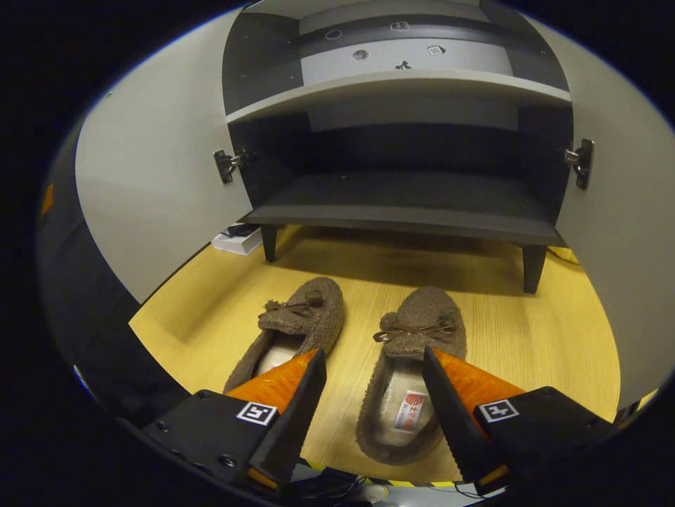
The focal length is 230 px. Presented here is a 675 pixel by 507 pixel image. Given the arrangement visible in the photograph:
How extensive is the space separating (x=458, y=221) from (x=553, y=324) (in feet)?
0.70

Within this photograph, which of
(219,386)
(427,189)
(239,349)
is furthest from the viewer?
(427,189)

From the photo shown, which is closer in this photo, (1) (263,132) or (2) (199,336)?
(2) (199,336)

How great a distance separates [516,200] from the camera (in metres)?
0.25

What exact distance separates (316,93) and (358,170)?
27.4cm

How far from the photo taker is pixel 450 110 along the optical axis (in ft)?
1.16

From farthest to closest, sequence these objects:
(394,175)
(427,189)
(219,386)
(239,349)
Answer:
1. (394,175)
2. (427,189)
3. (239,349)
4. (219,386)

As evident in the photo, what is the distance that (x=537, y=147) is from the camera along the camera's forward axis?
20.9 centimetres

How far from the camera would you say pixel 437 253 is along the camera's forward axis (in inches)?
14.14

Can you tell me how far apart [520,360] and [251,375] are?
28.8 cm

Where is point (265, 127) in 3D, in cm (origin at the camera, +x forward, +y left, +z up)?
(35.6, 14.9, 27.2)

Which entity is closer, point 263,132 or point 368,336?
point 368,336

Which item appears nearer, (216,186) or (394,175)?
(216,186)

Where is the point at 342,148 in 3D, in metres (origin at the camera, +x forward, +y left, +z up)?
(0.511, -0.002, 0.298)

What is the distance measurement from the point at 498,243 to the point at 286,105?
0.46 metres

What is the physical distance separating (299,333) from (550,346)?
294mm

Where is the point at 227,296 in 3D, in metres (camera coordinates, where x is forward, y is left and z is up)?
(0.366, 0.201, -0.083)

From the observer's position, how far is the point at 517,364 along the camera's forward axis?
0.526ft

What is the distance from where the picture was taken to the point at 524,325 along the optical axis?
0.652 feet

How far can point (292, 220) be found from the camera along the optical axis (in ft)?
1.02

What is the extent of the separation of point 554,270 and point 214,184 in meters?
0.58

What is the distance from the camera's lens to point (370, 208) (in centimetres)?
28.9

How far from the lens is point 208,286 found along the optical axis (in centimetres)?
40.6
